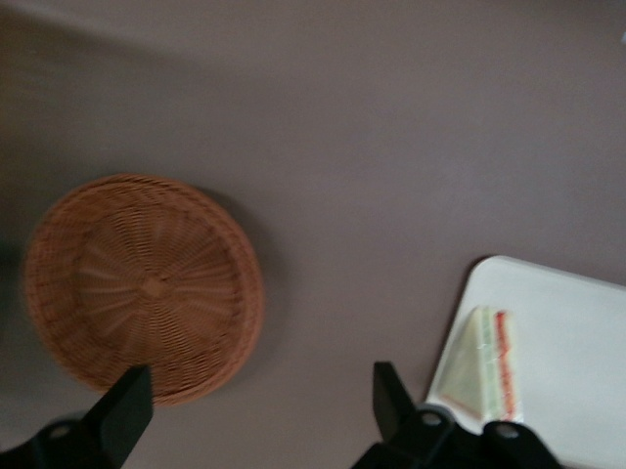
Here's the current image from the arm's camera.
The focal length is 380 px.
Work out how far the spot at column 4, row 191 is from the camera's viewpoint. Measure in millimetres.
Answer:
approx. 489 millimetres
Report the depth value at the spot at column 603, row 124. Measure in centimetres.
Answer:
approx. 46.4 centimetres
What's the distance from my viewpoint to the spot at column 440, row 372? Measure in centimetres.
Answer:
approx. 51.7 centimetres
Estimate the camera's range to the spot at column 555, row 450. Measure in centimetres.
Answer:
approx. 53.4 centimetres
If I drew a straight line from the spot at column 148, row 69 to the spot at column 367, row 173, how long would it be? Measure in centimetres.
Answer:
approx. 29.8 centimetres
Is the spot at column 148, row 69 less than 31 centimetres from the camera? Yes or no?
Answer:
no
